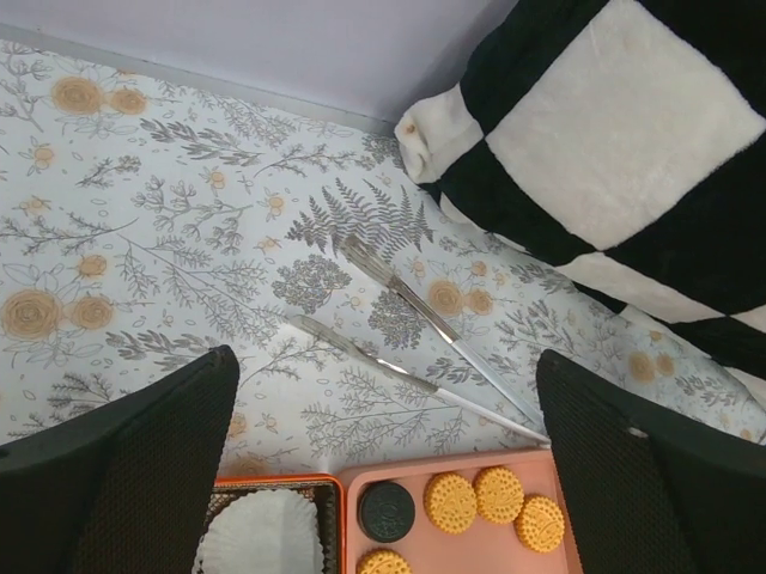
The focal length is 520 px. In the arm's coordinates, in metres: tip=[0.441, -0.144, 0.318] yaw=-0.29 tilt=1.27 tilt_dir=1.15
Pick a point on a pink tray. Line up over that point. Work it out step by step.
Pink tray: at (480, 550)
Spot straight below the gripper: (248, 442)
Error right in the picture: about 0.202 m
Error up in the picture: about -0.085 m
Picture right, in the arm's axes = (cos(yaw), sin(yaw)) = (cos(-0.29), sin(-0.29)) = (0.958, -0.286)
Picture up, in the arm's axes = (-sin(yaw), cos(yaw)) = (0.286, 0.958)
Move = error right * picture right + error up * picture up = 0.202 * (0.958, -0.286) + (-0.085) * (0.286, 0.958) = (0.169, -0.139) m
Target = tip + move = (0.441, -0.144) + (0.169, -0.139) = (0.610, -0.283) m
Length of the move = sqrt(0.169^2 + (-0.139)^2) = 0.219 m
Lined up before moving (within 0.02 m)? 0.219 >= 0.02, so no
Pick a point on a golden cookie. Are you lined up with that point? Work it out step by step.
Golden cookie: at (448, 502)
Spot straight below the gripper: (248, 442)
Error right in the picture: about 0.165 m
Error up in the picture: about -0.046 m
Picture right, in the arm's axes = (cos(yaw), sin(yaw)) = (cos(-0.29), sin(-0.29)) = (0.958, -0.286)
Picture up, in the arm's axes = (-sin(yaw), cos(yaw)) = (0.286, 0.958)
Move = error right * picture right + error up * picture up = 0.165 * (0.958, -0.286) + (-0.046) * (0.286, 0.958) = (0.145, -0.091) m
Target = tip + move = (0.441, -0.144) + (0.145, -0.091) = (0.586, -0.235) m
Length of the move = sqrt(0.145^2 + (-0.091)^2) = 0.171 m
Lined up (within 0.02 m)? 0.171 >= 0.02, so no
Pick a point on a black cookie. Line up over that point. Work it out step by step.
Black cookie: at (384, 501)
Spot straight below the gripper: (248, 442)
Error right in the picture: about 0.107 m
Error up in the picture: about -0.044 m
Picture right, in the arm's axes = (cos(yaw), sin(yaw)) = (cos(-0.29), sin(-0.29)) = (0.958, -0.286)
Picture up, in the arm's axes = (-sin(yaw), cos(yaw)) = (0.286, 0.958)
Move = error right * picture right + error up * picture up = 0.107 * (0.958, -0.286) + (-0.044) * (0.286, 0.958) = (0.090, -0.073) m
Target = tip + move = (0.441, -0.144) + (0.090, -0.073) = (0.531, -0.217) m
Length of the move = sqrt(0.090^2 + (-0.073)^2) = 0.116 m
Lined up before moving (within 0.02 m)? 0.116 >= 0.02, so no
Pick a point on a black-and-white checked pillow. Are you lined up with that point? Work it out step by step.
Black-and-white checked pillow: at (660, 136)
Spot straight below the gripper: (248, 442)
Error right in the picture: about 0.244 m
Error up in the picture: about 0.207 m
Picture right, in the arm's axes = (cos(yaw), sin(yaw)) = (cos(-0.29), sin(-0.29)) = (0.958, -0.286)
Picture up, in the arm's axes = (-sin(yaw), cos(yaw)) = (0.286, 0.958)
Move = error right * picture right + error up * picture up = 0.244 * (0.958, -0.286) + 0.207 * (0.286, 0.958) = (0.293, 0.129) m
Target = tip + move = (0.441, -0.144) + (0.293, 0.129) = (0.734, -0.015) m
Length of the move = sqrt(0.293^2 + 0.129^2) = 0.320 m
Lined up (within 0.02 m)? 0.320 >= 0.02, so no
